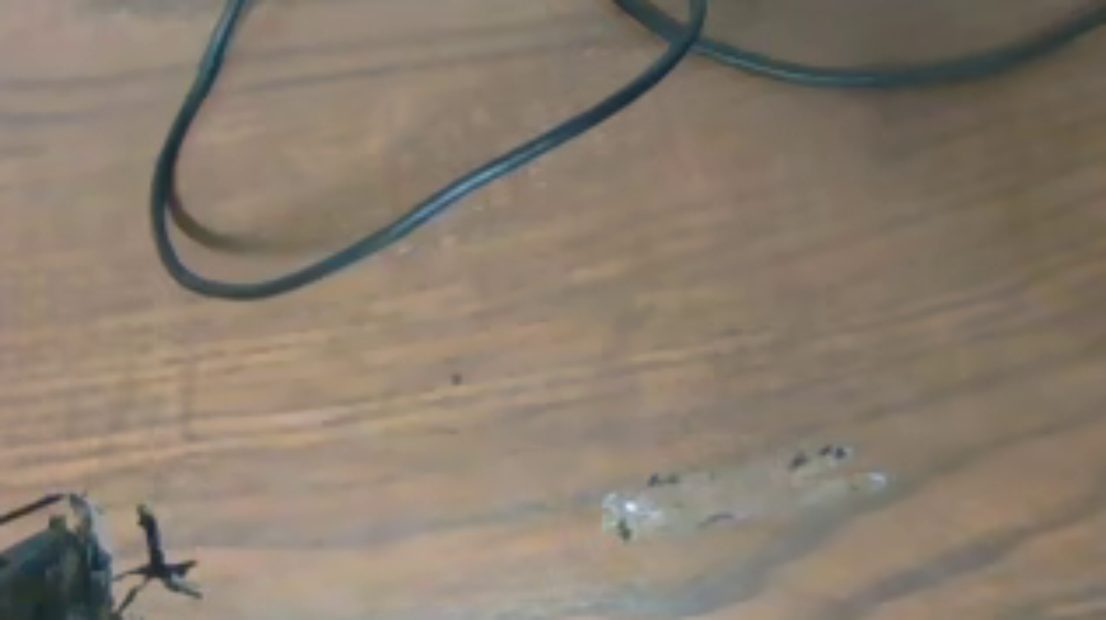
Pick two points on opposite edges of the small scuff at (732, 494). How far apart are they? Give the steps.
Real span ≈ 8.0 cm
Endpoints: (605, 515), (878, 470)
Apparent span = √((878 − 605)² + (515 − 470)²) = 277 px
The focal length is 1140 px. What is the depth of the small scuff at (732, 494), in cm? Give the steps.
Distance from the camera = focal length × real span / apparent span = 1140 × 8.0 / 277 = 32.9 cm
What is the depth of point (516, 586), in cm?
32.8
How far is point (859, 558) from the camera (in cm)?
32.0
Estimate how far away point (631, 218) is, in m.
0.354
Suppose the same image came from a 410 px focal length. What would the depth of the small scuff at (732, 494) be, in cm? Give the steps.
Distance from the camera = focal length × real span / apparent span = 410 × 8.0 / 277 = 11.8 cm
